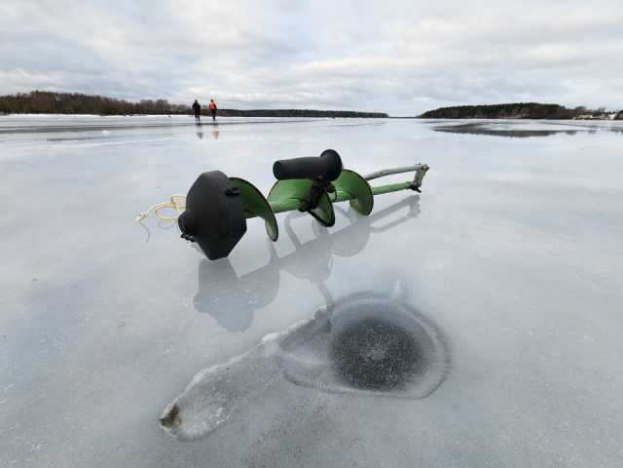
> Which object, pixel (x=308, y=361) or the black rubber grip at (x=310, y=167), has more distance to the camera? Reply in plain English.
Comparing the black rubber grip at (x=310, y=167) and pixel (x=308, y=361), the more distant object is the black rubber grip at (x=310, y=167).
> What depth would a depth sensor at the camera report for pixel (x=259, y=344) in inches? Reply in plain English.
Looking through the camera, pixel (x=259, y=344) is about 18.4 in away.
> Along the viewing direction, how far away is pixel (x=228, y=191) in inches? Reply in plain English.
From the viewpoint of this photo, pixel (x=228, y=191) is 21.5 in away.
